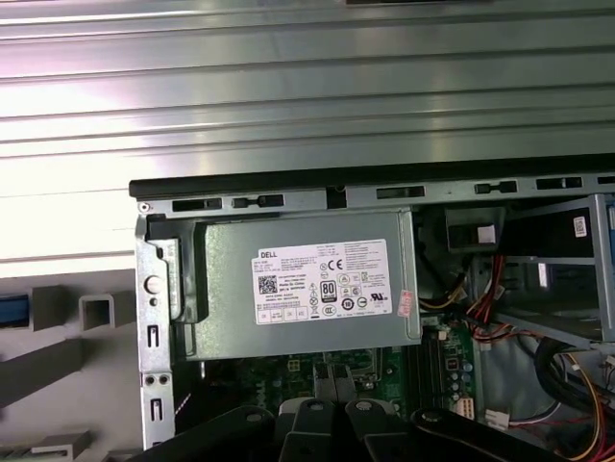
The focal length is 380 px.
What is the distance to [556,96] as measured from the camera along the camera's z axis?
392 millimetres

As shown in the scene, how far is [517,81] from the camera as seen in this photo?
391 millimetres

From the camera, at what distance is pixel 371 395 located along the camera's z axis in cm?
35.2

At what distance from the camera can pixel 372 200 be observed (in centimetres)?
21.0

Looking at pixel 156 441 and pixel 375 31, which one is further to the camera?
pixel 375 31

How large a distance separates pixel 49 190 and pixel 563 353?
496mm

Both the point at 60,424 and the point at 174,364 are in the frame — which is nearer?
the point at 174,364

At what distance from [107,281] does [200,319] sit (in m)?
0.205

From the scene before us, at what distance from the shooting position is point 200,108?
379mm

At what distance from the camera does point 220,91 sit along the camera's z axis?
0.380 meters

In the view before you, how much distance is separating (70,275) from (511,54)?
0.499 m

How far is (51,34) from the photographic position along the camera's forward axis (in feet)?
1.240

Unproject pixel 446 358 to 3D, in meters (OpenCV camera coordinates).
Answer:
(0.130, 0.114, 0.354)

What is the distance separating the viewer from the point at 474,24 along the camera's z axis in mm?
392

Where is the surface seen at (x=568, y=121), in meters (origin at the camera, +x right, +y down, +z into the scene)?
(0.272, -0.119, 0.391)

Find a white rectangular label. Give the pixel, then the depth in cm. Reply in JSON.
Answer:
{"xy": [321, 282], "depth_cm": 21.6}

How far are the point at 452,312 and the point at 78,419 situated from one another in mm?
363

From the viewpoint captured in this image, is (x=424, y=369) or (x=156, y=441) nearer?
(x=156, y=441)
